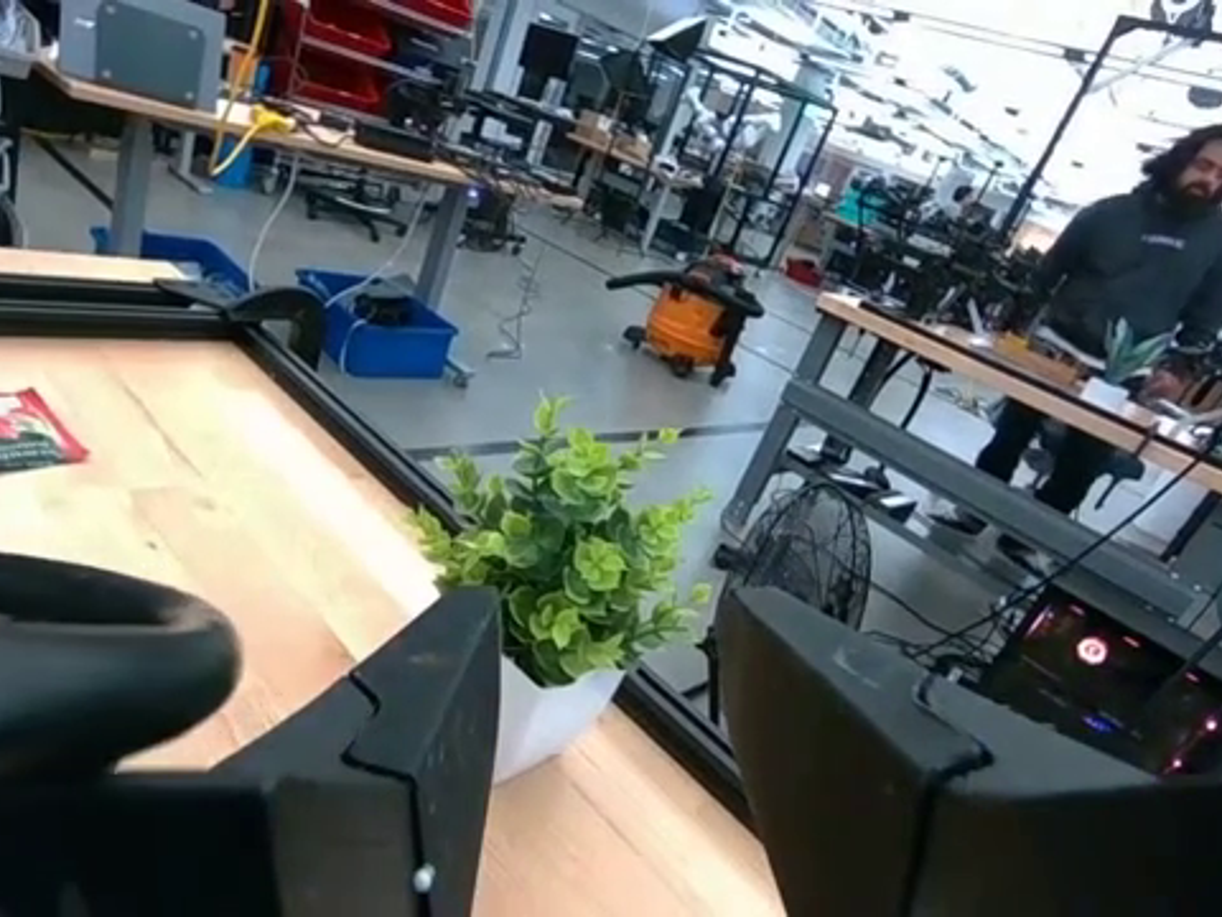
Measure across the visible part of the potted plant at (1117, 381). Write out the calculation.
Actual span ≈ 18.9 cm
Opposite edges: (1105, 409), (1137, 340)
Span in the image = sqrt((1137 - 1105)^2 + (409 - 340)^2) = 76 px
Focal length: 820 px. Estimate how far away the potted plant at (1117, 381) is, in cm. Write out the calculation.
Distance from the camera = focal length * actual span / span in the image = 820 * 18.9 / 76 = 203.9 cm
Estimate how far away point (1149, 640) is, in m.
1.781
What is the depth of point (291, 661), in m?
0.388
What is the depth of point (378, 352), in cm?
270.4
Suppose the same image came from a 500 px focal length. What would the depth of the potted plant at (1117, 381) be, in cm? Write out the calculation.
Distance from the camera = focal length * actual span / span in the image = 500 * 18.9 / 76 = 124.3 cm
